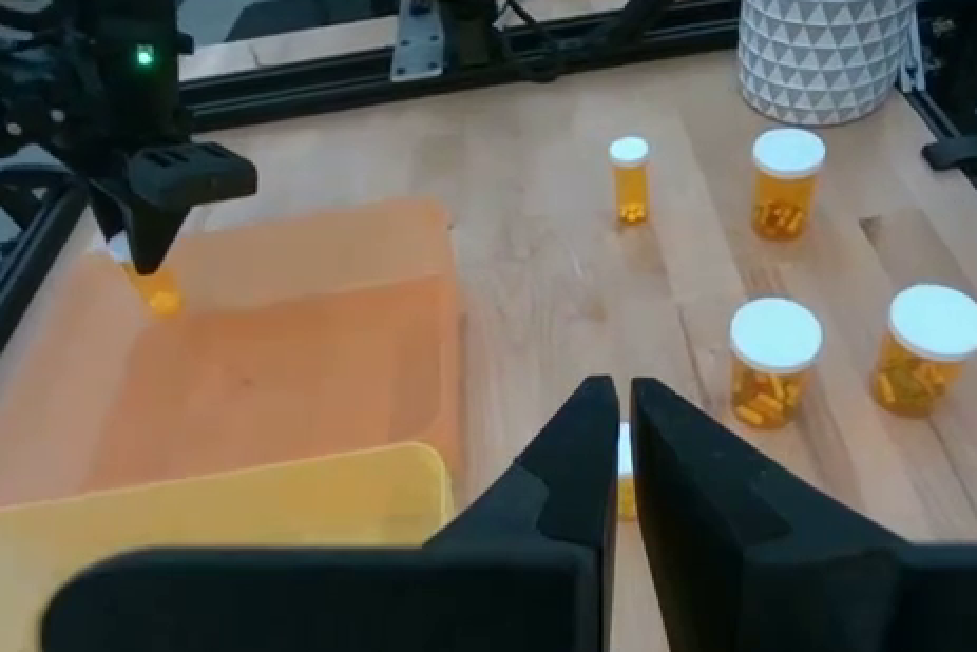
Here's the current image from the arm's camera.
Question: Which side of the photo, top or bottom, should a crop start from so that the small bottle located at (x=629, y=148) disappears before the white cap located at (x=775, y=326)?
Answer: Top.

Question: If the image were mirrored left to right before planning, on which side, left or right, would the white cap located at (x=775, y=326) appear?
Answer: Left.

